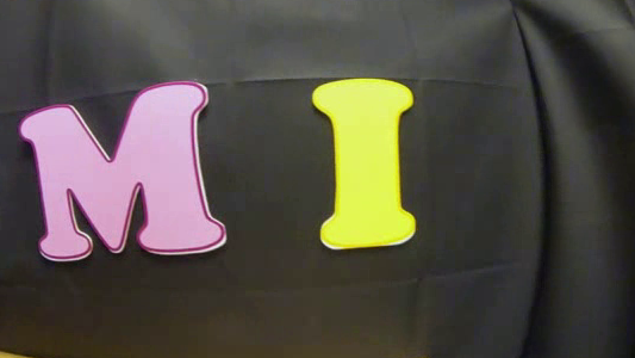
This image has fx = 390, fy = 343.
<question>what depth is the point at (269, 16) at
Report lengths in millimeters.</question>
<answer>Roughly 602 millimeters.</answer>
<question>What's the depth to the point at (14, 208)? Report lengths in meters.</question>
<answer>The depth is 0.541 meters.</answer>
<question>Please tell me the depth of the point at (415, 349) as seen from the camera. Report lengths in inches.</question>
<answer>Depth: 25.6 inches.</answer>
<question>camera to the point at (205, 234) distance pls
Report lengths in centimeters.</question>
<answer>58.7 centimeters from the camera.</answer>
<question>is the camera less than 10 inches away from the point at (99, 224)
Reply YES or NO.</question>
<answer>NO</answer>
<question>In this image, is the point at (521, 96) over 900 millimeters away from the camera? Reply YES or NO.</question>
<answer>NO</answer>
